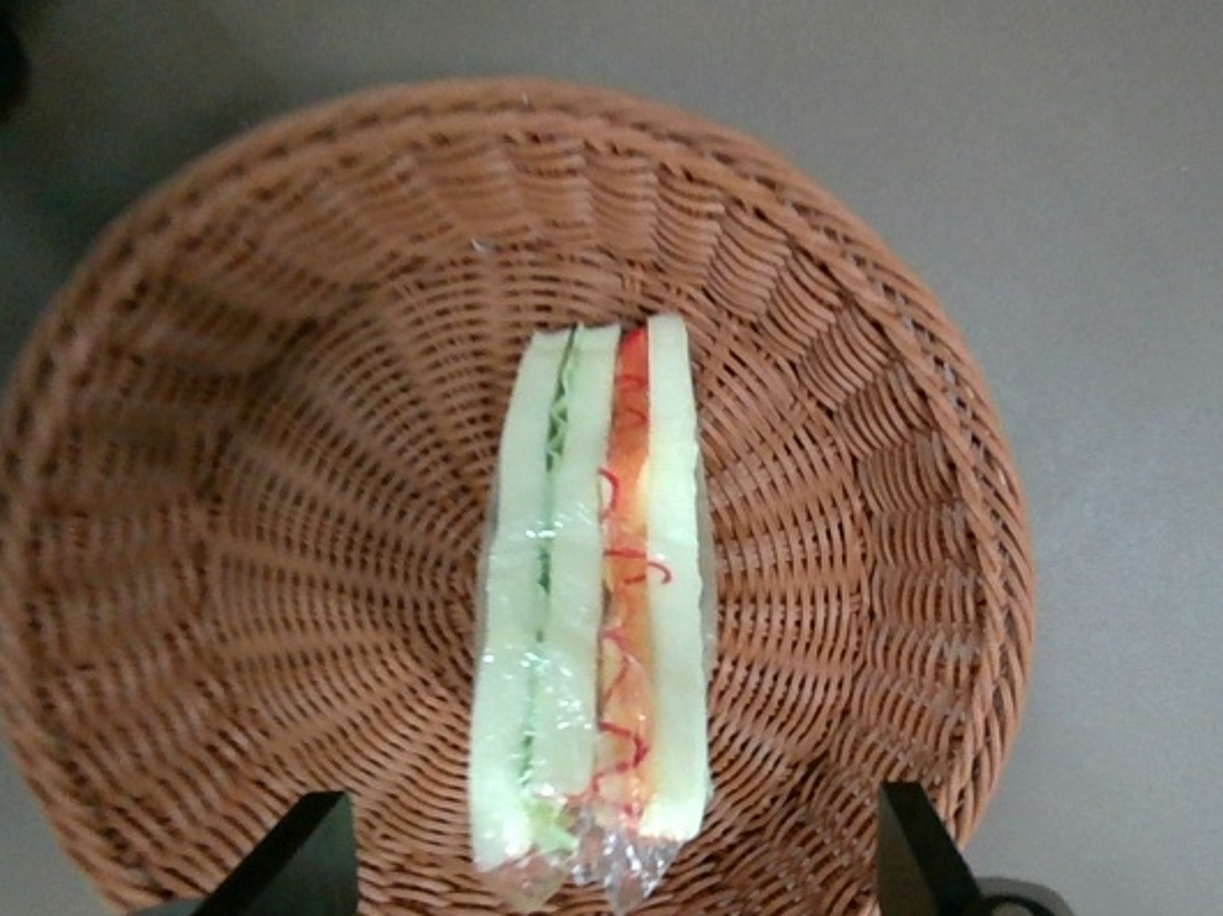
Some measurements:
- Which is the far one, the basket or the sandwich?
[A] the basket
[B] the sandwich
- A
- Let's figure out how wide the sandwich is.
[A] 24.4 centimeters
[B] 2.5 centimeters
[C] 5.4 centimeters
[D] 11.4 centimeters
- C
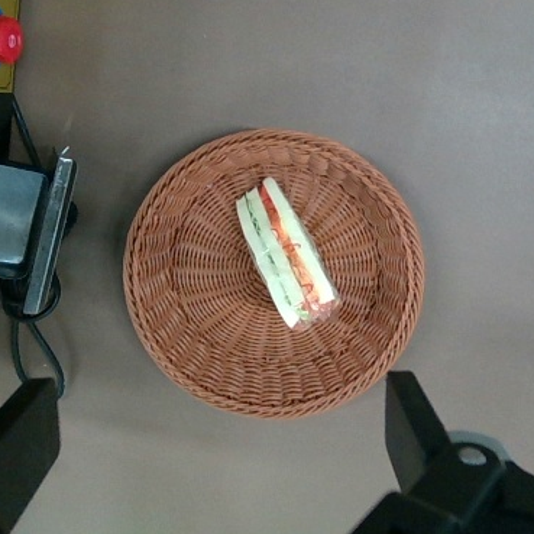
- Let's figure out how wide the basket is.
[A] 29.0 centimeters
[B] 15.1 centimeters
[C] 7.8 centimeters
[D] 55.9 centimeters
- A
